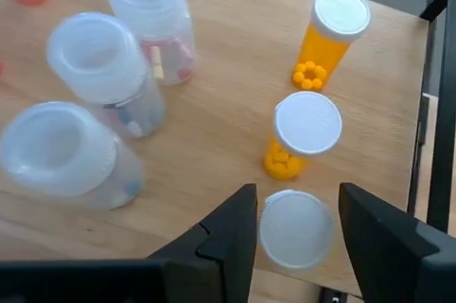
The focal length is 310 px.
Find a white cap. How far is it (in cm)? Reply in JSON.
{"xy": [306, 115], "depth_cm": 11.8}
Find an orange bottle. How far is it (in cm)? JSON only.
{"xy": [340, 20], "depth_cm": 13.5}
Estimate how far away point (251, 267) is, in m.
0.090
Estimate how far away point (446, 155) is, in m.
0.152
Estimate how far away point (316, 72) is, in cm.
17.5
